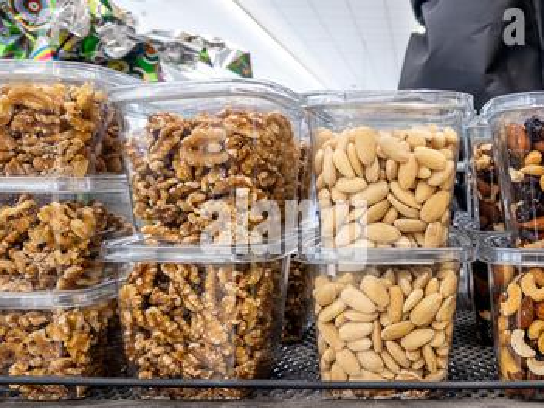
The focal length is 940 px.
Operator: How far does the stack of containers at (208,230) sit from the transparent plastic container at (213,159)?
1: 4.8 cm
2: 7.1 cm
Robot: 1
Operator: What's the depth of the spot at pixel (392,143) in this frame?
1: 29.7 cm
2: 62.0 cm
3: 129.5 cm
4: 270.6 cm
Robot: 2
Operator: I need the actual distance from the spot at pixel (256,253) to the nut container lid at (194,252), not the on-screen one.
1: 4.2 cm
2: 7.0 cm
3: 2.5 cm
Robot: 1
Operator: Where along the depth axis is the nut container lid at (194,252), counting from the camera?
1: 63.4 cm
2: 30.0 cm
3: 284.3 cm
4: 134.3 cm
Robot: 1
